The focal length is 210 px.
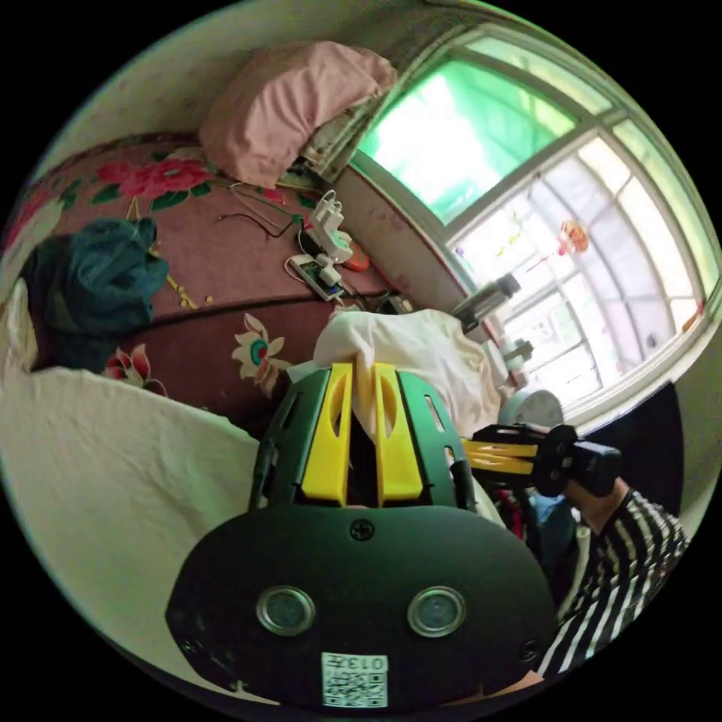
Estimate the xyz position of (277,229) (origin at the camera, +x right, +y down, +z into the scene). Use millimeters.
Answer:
(-235, -365, 470)

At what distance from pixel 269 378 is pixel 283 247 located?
1.132 ft

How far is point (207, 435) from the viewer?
0.588 ft

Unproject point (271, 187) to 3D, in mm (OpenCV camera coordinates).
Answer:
(-335, -637, 550)

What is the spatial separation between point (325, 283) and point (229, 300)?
215 millimetres

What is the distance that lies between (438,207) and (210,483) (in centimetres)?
95.5

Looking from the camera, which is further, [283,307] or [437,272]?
[437,272]

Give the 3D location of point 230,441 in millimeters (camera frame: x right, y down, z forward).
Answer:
(-145, 80, 193)

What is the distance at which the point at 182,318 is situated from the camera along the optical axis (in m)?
0.249

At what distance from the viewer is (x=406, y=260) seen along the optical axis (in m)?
0.649

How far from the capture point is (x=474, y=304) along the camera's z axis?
50.2 cm

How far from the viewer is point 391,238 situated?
64.9cm

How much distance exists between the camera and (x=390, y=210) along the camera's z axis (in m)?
0.619

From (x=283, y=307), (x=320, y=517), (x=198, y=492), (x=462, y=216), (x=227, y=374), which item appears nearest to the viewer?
(x=320, y=517)

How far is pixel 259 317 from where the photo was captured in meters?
0.340

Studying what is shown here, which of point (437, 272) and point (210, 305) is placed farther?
point (437, 272)

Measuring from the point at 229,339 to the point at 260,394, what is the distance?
0.329 ft

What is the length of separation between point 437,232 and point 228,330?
2.337ft

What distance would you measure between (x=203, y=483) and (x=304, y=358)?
25.5 cm

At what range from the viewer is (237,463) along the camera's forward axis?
18.7 cm

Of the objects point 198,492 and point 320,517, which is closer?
point 320,517

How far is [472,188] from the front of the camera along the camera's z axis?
54.0 cm

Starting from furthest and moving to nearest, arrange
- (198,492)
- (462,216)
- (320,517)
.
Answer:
(462,216) > (198,492) > (320,517)
